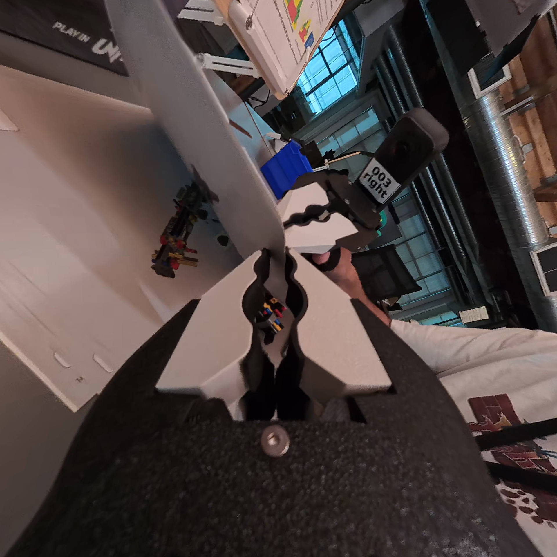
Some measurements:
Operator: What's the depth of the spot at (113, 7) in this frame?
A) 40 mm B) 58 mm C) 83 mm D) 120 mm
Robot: D
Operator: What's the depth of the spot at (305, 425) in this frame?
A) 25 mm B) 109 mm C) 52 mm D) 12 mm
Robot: C
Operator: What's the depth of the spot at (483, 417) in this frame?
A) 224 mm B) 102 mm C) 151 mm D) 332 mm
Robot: D
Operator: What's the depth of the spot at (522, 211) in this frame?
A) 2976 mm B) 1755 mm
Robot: A
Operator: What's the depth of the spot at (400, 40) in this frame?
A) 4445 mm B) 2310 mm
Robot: A
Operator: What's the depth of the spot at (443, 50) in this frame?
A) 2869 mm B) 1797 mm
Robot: A
